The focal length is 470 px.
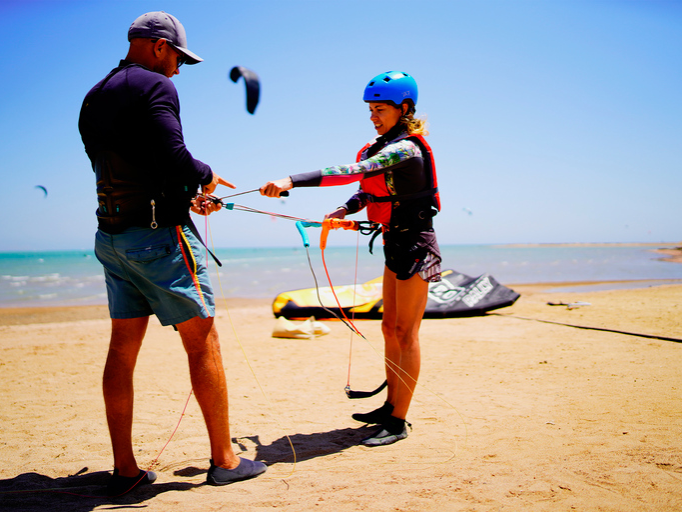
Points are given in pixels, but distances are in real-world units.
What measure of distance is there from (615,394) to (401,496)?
87.3 inches

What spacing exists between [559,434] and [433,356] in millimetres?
2310

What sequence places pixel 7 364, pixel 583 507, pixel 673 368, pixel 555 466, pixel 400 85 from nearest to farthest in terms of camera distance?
pixel 583 507
pixel 555 466
pixel 400 85
pixel 673 368
pixel 7 364

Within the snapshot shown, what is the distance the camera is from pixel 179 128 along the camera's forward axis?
2.01 m

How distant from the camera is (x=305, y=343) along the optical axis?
5975 mm

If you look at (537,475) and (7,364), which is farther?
(7,364)

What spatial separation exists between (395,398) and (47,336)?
611 cm

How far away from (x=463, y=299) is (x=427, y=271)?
5.53m

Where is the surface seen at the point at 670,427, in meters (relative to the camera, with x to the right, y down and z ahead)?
(1.87, 0.97, 2.66)

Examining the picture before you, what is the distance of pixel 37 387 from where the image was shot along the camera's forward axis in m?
4.08

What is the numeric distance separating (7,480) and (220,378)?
4.05 feet

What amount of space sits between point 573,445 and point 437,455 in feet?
2.40

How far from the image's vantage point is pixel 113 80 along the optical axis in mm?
2020

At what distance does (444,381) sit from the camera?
160 inches

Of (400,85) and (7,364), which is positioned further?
(7,364)

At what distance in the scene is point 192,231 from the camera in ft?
7.19

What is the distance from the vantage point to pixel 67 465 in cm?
255

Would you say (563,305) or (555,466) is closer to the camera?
(555,466)

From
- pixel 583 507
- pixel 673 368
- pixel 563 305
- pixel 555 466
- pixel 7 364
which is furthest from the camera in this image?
pixel 563 305

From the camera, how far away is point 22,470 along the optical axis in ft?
8.12

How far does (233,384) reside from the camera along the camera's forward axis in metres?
4.14

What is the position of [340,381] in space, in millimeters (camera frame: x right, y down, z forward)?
(-10, 1136, 4227)

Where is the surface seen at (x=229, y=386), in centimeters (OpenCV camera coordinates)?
(-97, 113, 406)
